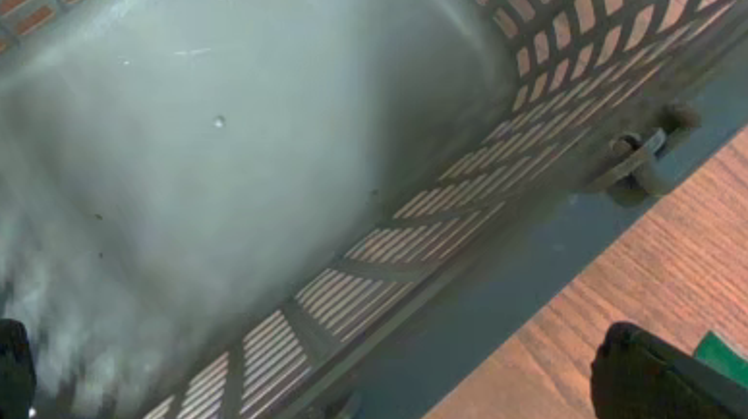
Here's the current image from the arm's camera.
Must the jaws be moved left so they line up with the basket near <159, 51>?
Yes
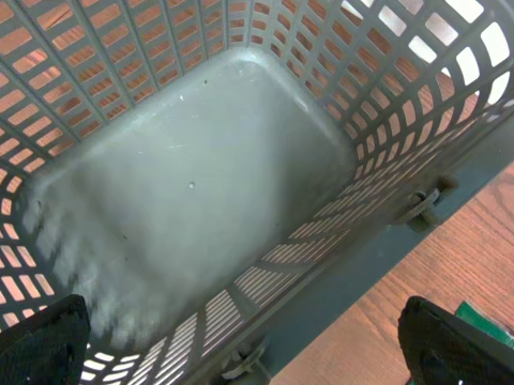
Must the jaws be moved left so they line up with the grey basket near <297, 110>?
No
